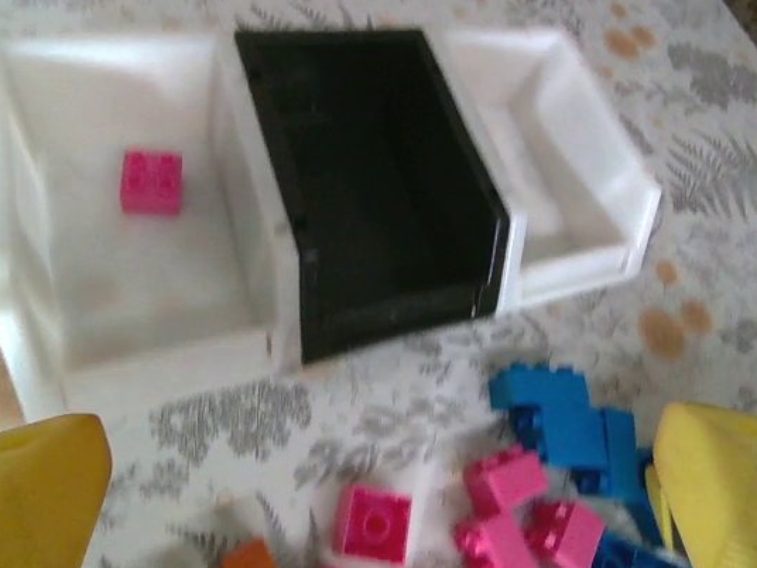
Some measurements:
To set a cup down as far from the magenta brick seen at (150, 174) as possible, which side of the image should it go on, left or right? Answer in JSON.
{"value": "right"}

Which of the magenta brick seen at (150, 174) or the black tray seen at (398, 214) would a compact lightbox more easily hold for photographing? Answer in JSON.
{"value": "the magenta brick"}

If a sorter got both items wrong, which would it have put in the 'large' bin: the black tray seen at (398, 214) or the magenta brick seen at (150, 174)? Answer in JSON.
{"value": "the magenta brick"}

